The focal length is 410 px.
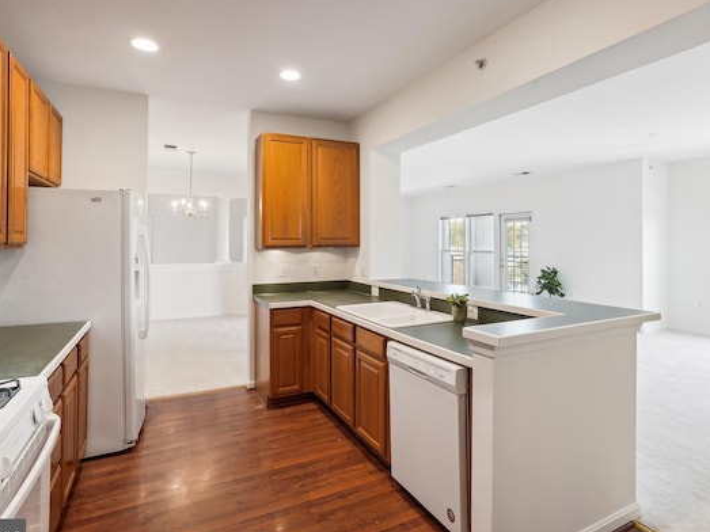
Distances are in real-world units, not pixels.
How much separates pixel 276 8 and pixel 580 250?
21.4 feet

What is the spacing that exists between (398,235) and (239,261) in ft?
16.5

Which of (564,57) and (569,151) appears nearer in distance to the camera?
(564,57)

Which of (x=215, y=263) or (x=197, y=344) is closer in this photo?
(x=197, y=344)

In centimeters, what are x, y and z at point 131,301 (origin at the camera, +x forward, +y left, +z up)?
(281, 152, -24)

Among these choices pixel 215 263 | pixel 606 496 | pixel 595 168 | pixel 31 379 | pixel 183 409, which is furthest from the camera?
pixel 215 263

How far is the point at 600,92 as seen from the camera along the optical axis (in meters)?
3.53

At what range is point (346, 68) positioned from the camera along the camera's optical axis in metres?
2.99

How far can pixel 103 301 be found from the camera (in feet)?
9.00

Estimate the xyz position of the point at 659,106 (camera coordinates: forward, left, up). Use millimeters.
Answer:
(3850, -2962, 1554)

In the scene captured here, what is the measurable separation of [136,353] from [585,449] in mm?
2844

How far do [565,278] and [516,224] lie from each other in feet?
5.24

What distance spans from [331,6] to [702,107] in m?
3.90

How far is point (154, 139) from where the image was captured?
520 cm

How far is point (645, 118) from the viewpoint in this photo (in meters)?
4.22

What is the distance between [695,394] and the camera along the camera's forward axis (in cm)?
385

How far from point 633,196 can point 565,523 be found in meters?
5.93

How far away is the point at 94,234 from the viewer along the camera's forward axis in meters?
2.71

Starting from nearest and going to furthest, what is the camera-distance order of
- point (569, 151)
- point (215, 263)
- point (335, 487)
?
point (335, 487)
point (569, 151)
point (215, 263)

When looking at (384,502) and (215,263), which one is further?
(215,263)

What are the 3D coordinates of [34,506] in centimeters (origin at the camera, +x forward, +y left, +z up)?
(136, 103, -78)

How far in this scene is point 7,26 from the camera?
244 centimetres

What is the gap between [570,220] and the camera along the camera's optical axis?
7093 mm
